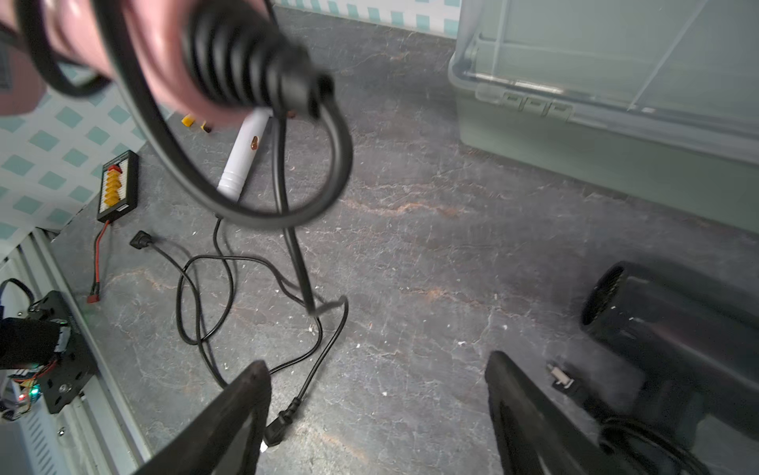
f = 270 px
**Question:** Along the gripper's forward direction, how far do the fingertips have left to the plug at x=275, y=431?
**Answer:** About 10.4 cm

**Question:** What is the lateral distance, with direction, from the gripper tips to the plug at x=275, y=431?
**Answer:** 10.9 cm left

